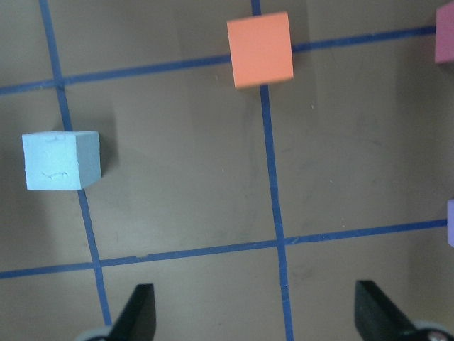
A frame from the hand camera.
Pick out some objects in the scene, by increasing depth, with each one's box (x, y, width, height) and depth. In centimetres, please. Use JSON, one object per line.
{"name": "orange cube", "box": [227, 12, 67, 76], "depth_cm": 32.0}
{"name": "light blue cube", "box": [22, 131, 79, 59], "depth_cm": 34.7}

